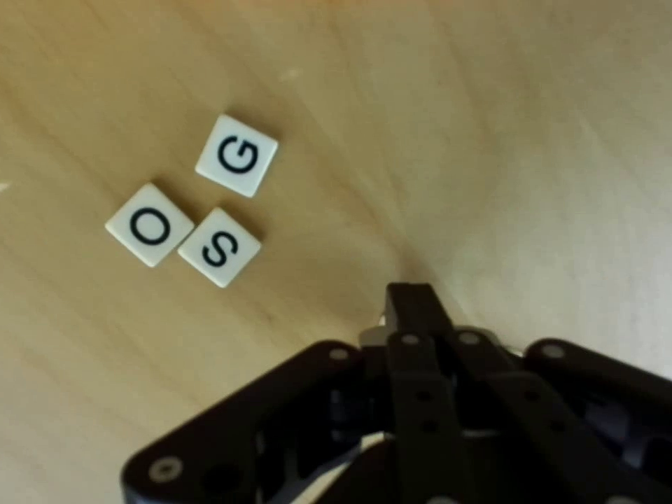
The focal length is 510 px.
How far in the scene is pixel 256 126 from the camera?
0.15 m

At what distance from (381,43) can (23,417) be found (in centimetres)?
16.2

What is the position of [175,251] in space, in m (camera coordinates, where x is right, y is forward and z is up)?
(-0.050, 0.157, 0.000)

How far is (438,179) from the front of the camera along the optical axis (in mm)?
169

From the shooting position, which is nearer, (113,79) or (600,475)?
(600,475)

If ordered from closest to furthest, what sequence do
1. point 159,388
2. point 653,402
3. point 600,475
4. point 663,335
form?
point 600,475, point 653,402, point 159,388, point 663,335

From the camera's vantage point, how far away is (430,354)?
0.12 meters

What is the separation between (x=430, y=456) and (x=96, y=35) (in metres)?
0.13

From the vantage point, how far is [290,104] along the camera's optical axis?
153mm

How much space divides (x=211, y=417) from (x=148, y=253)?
7.0 cm

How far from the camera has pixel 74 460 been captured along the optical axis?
0.17 m

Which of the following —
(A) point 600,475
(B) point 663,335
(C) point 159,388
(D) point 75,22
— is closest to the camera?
(A) point 600,475

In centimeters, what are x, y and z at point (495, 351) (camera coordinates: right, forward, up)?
(3.8, 12.5, -2.4)

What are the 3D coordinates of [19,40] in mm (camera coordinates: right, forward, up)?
(-84, 135, 57)

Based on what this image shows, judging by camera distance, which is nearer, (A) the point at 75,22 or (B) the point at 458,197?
(A) the point at 75,22

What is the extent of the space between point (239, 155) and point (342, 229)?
41mm

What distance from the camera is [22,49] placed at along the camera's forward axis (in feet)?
0.45

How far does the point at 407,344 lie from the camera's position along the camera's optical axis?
12.6 cm

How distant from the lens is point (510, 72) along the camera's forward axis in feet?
0.54

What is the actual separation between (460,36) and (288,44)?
0.174 feet

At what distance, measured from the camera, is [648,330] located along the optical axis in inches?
7.96

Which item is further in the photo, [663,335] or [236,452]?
[663,335]

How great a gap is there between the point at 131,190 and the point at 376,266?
8.1 cm
